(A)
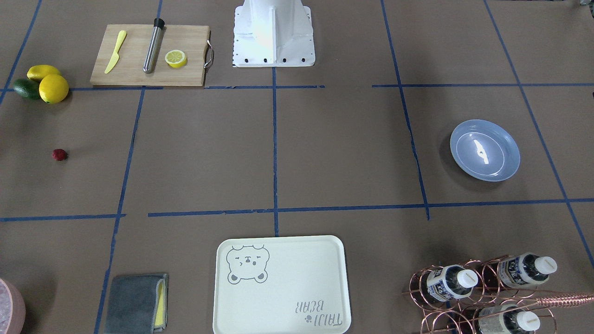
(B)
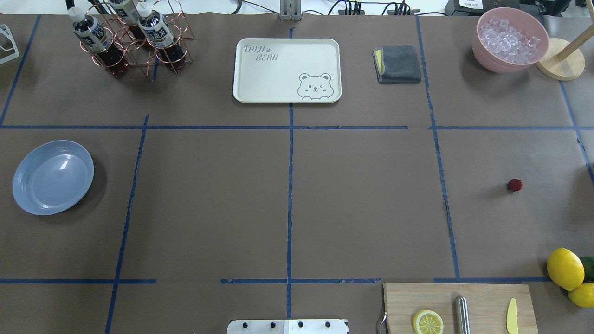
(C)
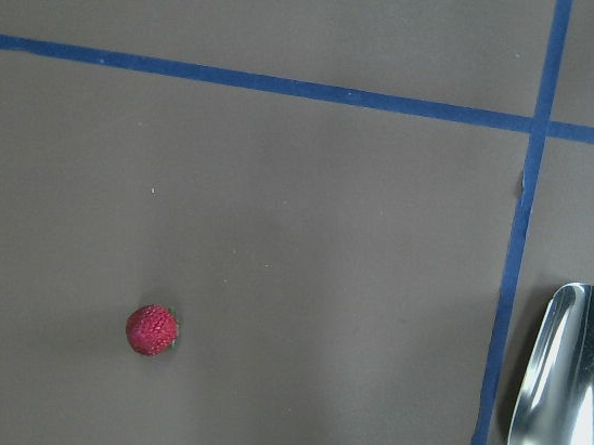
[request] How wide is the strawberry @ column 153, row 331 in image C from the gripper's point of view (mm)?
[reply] 31mm.
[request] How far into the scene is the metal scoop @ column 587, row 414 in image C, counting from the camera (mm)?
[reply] 310mm.
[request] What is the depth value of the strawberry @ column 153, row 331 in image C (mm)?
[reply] 311mm.
